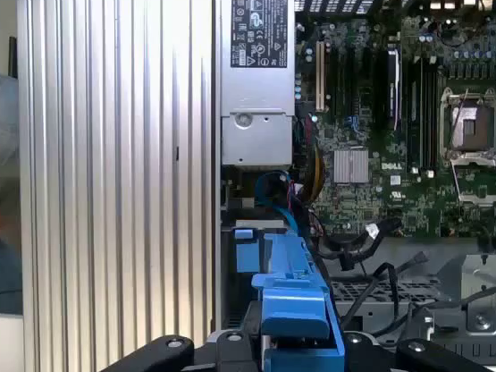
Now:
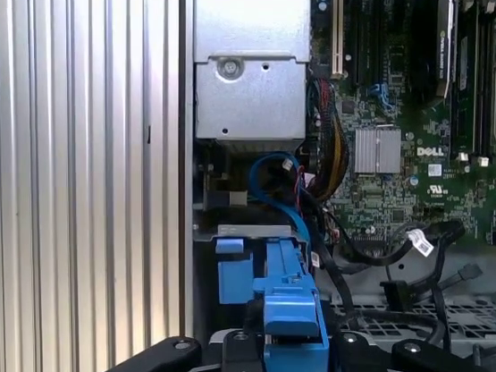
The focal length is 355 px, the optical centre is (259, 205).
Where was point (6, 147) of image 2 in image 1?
[68, 163]
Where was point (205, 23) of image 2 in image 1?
[228, 91]
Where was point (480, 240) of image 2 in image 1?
[431, 233]
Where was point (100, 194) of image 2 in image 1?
[140, 199]
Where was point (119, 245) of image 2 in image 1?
[154, 239]
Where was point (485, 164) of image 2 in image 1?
[431, 175]
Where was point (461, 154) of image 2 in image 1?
[413, 168]
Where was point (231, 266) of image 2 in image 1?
[244, 247]
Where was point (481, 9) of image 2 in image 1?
[425, 61]
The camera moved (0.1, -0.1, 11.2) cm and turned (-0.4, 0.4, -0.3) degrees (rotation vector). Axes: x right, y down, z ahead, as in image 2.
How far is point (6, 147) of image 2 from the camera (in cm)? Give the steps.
Same point in image 1: (68, 163)
Lens distortion: small
Corrected for the turn = (68, 163) rotated by (0.4, -0.4, 0.3) degrees = (65, 159)
Disparity in x = 65 - 6 = 59 px
Pixels from centre = 65 - 259 = -194 px
Depth = (focal length × move right - pixels from centre × move ahead) / disparity = (355 × 0.1 - (-194) × 11.2) / 59 = (35.5 - (-2172.8)) / 59 = 2208.3 / 59 = 37.4 cm
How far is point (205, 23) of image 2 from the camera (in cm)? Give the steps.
Same point in image 1: (228, 91)
Lens distortion: small
Corrected for the turn = (228, 91) rotated by (0.4, -0.4, 0.3) degrees = (226, 88)
Disparity in y = 88 - 23 = 65 px
Pixels from centre = 88 - 205 = -117 px
Depth = (focal length × move down - pixels from centre × move ahead) / disparity = (355 × (-0.1) - (-117) × 11.2) / 65 = (-35.5 - (-1310.4)) / 65 = 1274.9 / 65 = 19.6 cm
